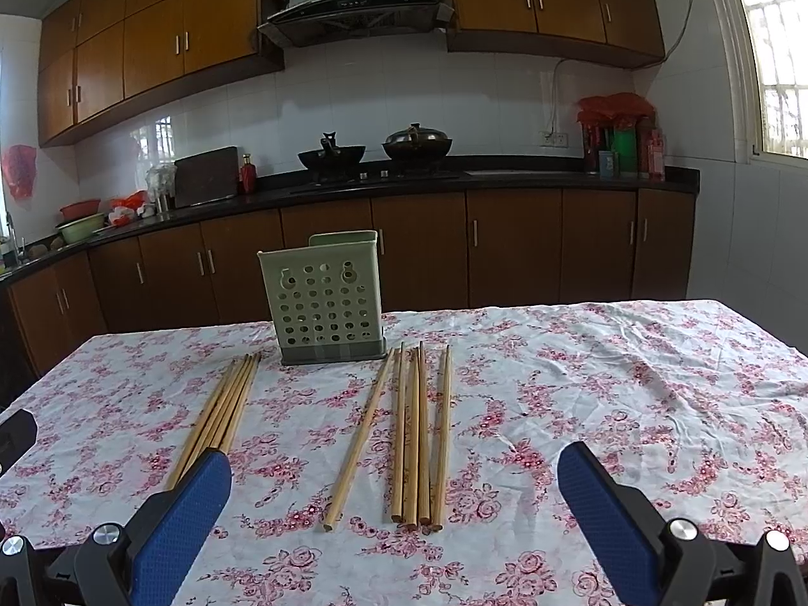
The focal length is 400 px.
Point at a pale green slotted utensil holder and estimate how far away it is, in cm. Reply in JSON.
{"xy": [323, 285], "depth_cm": 42.7}
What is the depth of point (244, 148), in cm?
190.4
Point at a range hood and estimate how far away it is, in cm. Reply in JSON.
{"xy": [358, 2], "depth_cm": 122.3}
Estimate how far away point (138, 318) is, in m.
1.715
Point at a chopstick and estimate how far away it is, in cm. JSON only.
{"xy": [340, 490], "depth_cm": 27.5}
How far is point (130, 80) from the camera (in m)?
1.377
